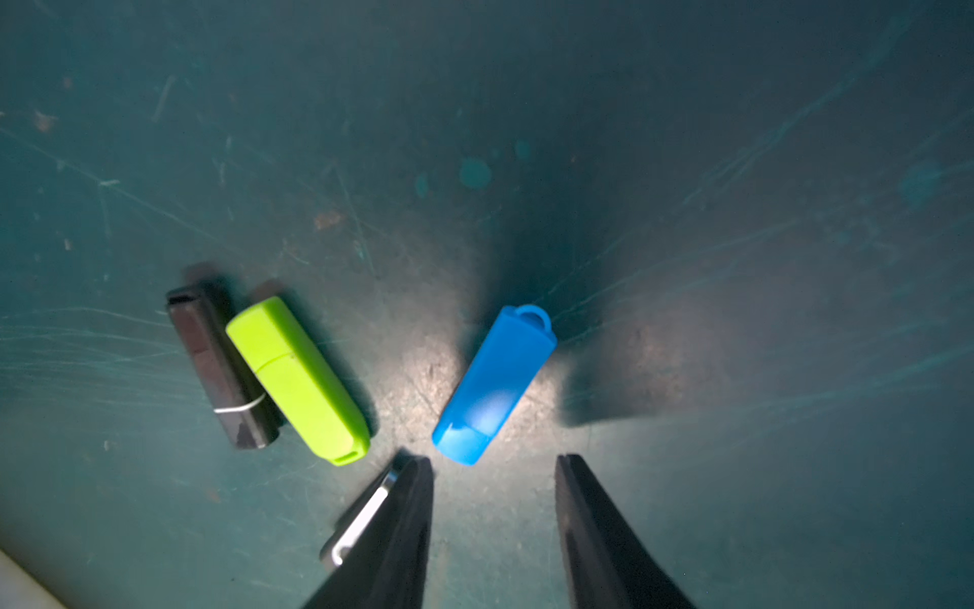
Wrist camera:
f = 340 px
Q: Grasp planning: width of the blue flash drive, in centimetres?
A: 1.7
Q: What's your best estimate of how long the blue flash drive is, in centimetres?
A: 5.4
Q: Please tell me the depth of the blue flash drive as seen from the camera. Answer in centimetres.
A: 10.0
